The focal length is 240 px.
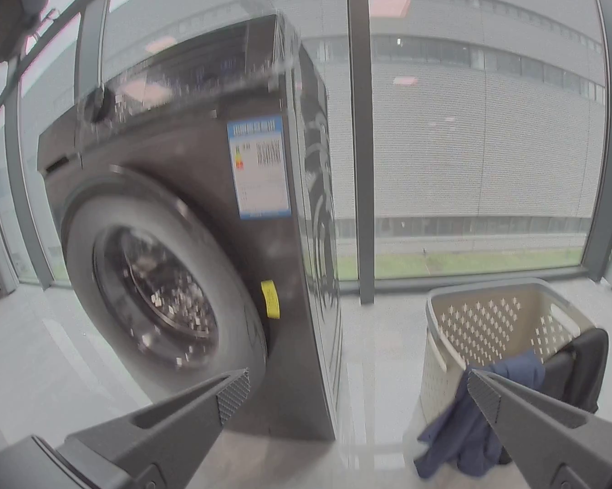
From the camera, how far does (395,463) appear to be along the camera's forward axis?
0.410 m

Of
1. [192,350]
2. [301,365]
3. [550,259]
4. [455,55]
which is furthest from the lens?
[550,259]

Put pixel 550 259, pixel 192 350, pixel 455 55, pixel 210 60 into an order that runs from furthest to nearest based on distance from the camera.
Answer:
pixel 550 259 > pixel 455 55 > pixel 192 350 > pixel 210 60

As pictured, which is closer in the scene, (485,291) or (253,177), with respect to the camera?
(253,177)

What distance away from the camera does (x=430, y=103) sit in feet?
2.685

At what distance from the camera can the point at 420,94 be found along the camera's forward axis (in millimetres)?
814

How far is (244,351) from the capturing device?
342 mm

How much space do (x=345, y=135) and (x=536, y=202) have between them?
1.031m

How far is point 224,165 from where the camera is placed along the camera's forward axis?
0.272 meters

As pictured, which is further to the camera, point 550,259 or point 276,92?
point 550,259

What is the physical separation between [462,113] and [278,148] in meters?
0.992

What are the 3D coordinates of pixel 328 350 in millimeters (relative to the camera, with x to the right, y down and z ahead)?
(41, 215, 456)

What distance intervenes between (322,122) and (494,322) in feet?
2.194

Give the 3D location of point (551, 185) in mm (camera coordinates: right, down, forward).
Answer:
(1231, -329, 796)

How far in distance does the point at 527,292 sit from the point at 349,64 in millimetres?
985

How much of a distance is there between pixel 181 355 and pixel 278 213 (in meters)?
0.400

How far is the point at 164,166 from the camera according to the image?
28.8 centimetres

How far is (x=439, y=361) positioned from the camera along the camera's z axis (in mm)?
383

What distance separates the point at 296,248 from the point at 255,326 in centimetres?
12.0

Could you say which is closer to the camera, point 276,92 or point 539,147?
point 276,92

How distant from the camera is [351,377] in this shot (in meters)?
0.692

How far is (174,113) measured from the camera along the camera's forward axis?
0.254 meters

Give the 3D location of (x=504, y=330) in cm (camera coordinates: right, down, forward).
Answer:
(55.4, 24.8, 50.0)
